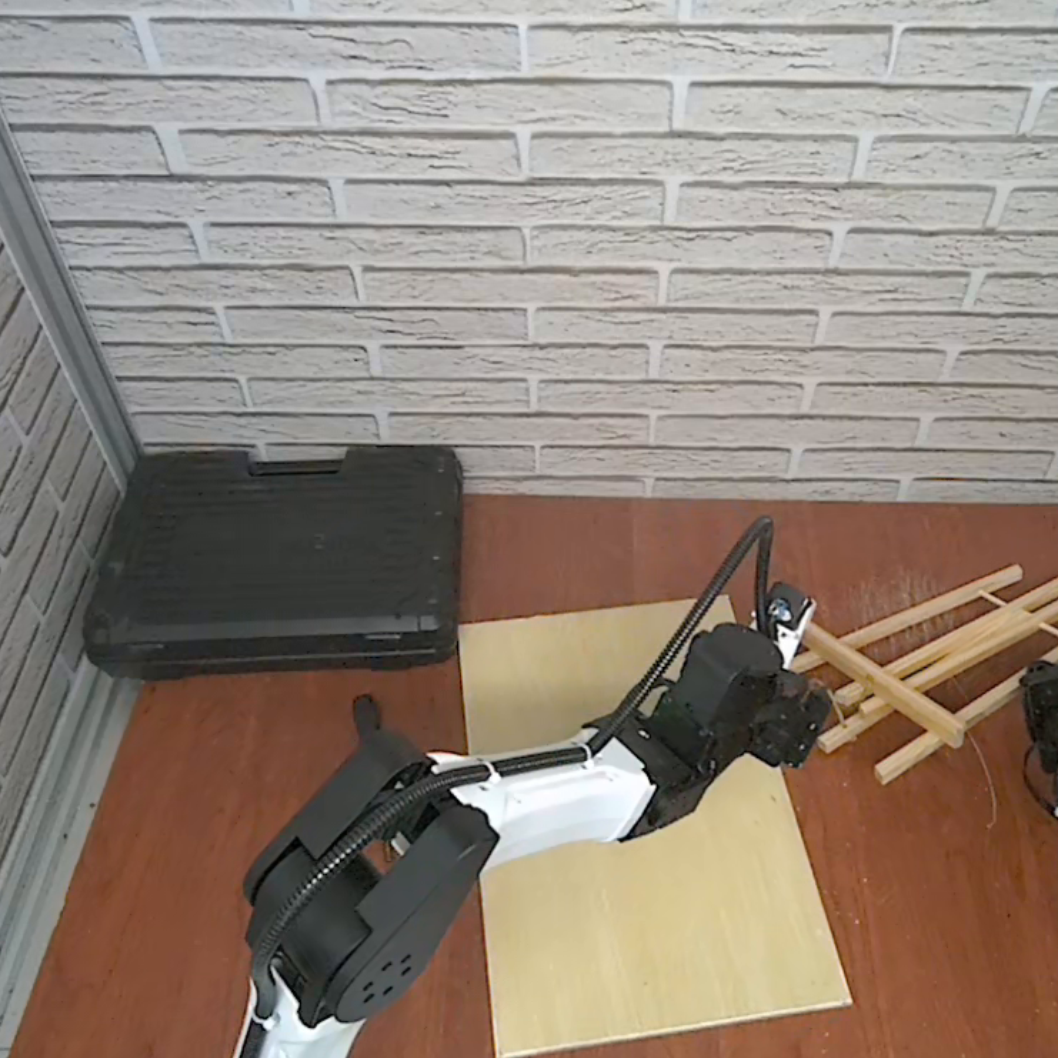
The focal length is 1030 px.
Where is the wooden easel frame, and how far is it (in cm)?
(945, 663), 104.8 cm
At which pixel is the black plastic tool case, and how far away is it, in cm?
(222, 566), 107.3 cm
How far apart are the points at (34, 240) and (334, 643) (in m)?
0.470
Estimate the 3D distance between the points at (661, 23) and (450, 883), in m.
0.716
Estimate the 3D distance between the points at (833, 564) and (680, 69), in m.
0.548
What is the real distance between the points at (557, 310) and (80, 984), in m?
0.769
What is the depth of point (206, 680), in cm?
107.2
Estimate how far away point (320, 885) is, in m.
0.478
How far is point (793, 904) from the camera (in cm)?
91.9
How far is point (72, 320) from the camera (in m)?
1.042
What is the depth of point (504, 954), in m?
0.887
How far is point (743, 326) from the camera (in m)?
1.087
